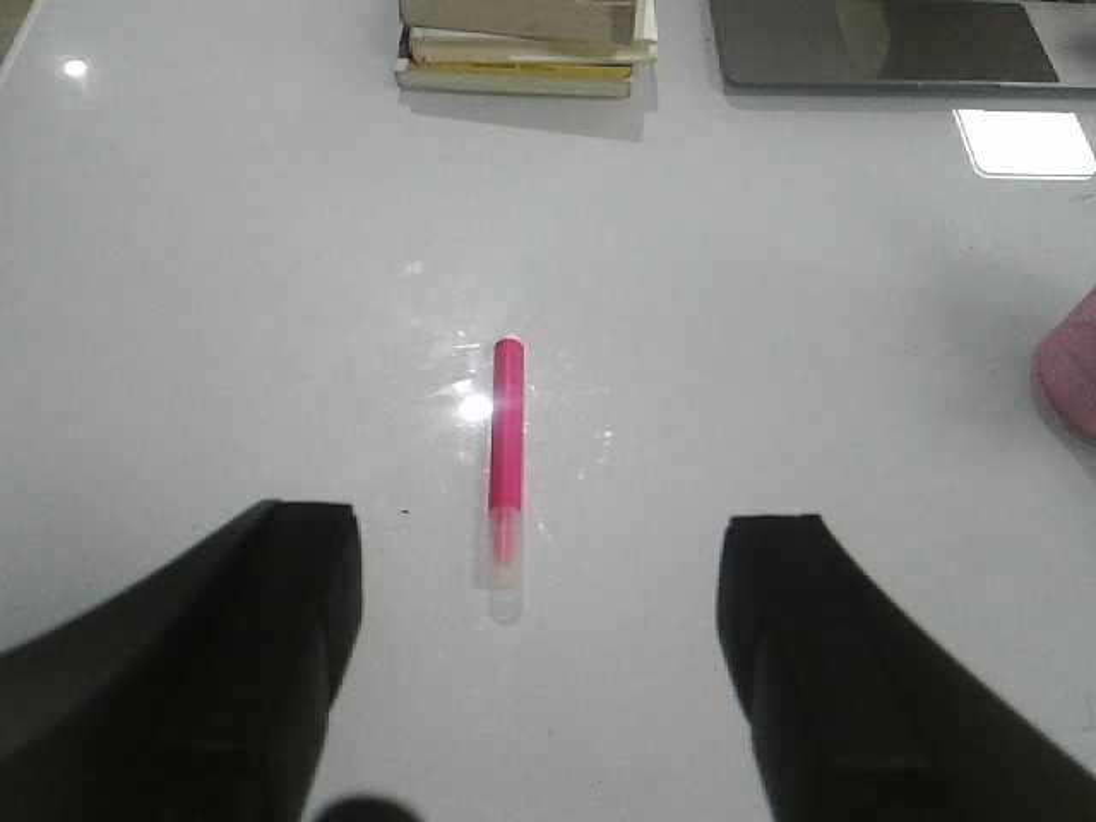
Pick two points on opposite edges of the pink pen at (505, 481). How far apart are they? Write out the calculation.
Physical size ≈ 14.2 cm
Endpoints: (503, 622), (508, 338)
Apparent size = √((508 - 503)² + (622 - 338)²) = 284 px
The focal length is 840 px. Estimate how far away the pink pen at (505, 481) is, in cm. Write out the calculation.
Distance from the camera = focal length · physical size / apparent size = 840 · 14.2 / 284 = 42.0 cm
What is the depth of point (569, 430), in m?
0.419
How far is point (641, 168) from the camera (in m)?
0.518
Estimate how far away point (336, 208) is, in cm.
49.5
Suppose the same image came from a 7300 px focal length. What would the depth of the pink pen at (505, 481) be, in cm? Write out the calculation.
Distance from the camera = focal length · physical size / apparent size = 7300 · 14.2 / 284 = 365.0 cm
